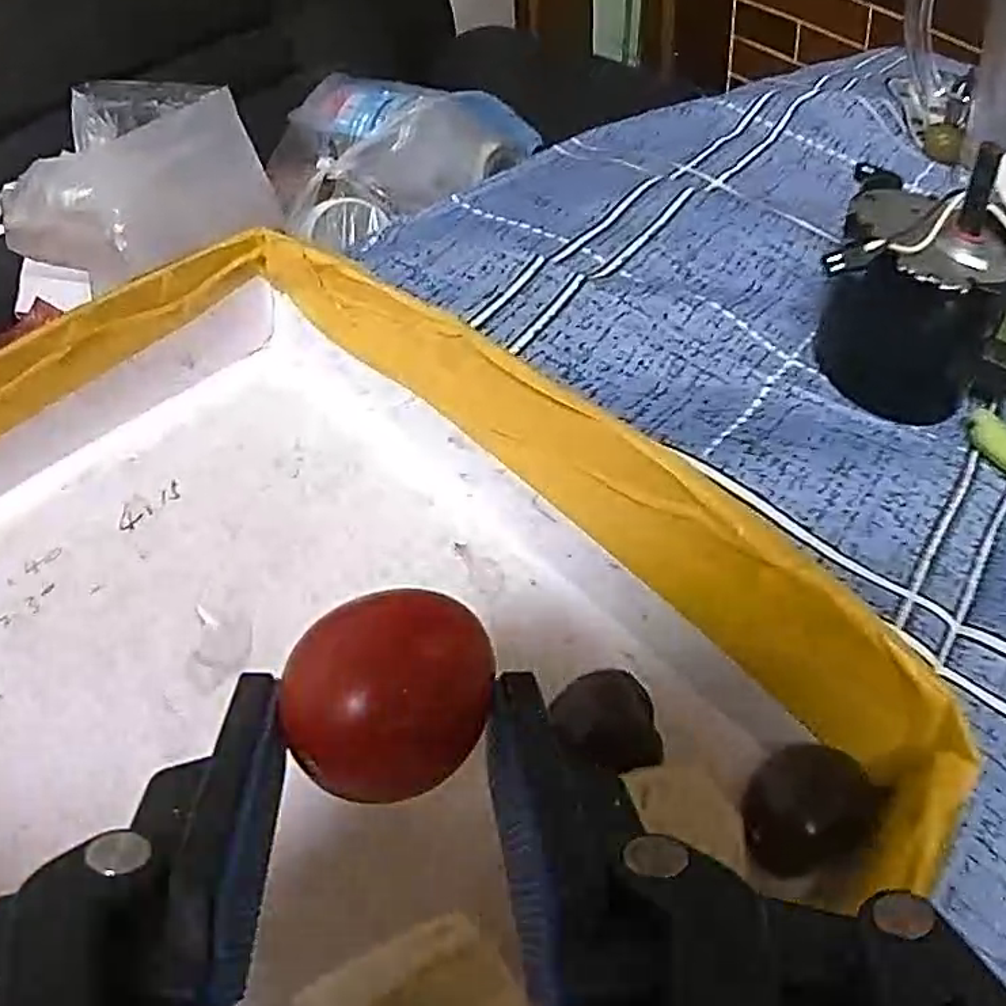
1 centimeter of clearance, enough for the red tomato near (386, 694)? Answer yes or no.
no
